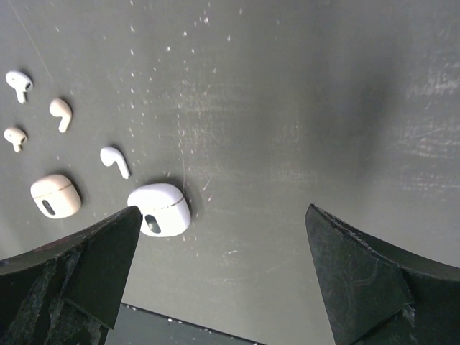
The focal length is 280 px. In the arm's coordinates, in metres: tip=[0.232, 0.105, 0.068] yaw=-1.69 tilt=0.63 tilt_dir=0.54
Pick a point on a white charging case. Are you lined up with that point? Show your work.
White charging case: pixel (162, 204)
Where the gripper would land if lowered straight down: (257, 174)
Error right in the picture ~ -0.069 m
Error up in the picture ~ -0.029 m
Picture right, in the arm's axes = (cos(yaw), sin(yaw)) = (cos(-1.69), sin(-1.69)) = (-0.119, -0.993)
Picture up, in the arm's axes = (-sin(yaw), cos(yaw)) = (0.993, -0.119)
Move = error right * picture right + error up * picture up = -0.069 * (-0.119, -0.993) + (-0.029) * (0.993, -0.119) = (-0.021, 0.072) m
Target = tip + move = (0.232, 0.105) + (-0.021, 0.072) = (0.211, 0.177) m
Length of the move = sqrt((-0.021)**2 + 0.072**2) = 0.075 m
Lined up (within 0.02 m)? 0.075 >= 0.02, so no
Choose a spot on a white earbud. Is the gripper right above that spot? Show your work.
White earbud: pixel (111, 154)
Where the gripper would land if lowered straight down: (257, 174)
Error right in the picture ~ -0.125 m
Error up in the picture ~ 0.000 m
Picture right, in the arm's axes = (cos(yaw), sin(yaw)) = (cos(-1.69), sin(-1.69)) = (-0.119, -0.993)
Picture up, in the arm's axes = (-sin(yaw), cos(yaw)) = (0.993, -0.119)
Move = error right * picture right + error up * picture up = -0.125 * (-0.119, -0.993) + 0.000 * (0.993, -0.119) = (0.015, 0.124) m
Target = tip + move = (0.232, 0.105) + (0.015, 0.124) = (0.247, 0.229) m
Length of the move = sqrt(0.015**2 + 0.124**2) = 0.125 m
Lined up (within 0.02 m)? 0.125 >= 0.02, so no
